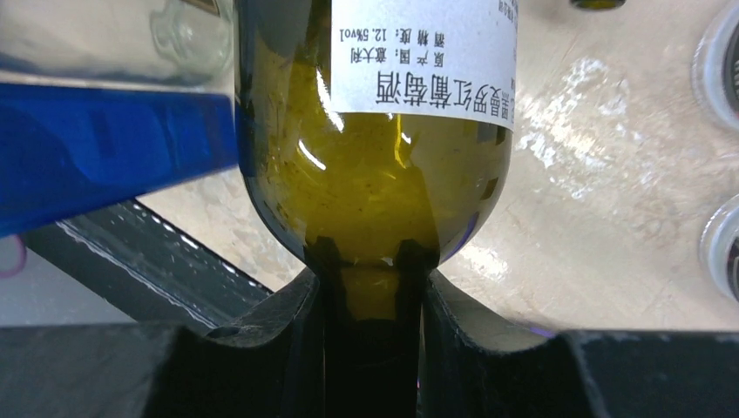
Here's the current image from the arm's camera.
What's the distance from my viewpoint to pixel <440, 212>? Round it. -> I'd estimate 10 cm.
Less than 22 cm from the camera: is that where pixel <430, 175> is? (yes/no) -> yes
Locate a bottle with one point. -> <375, 166>
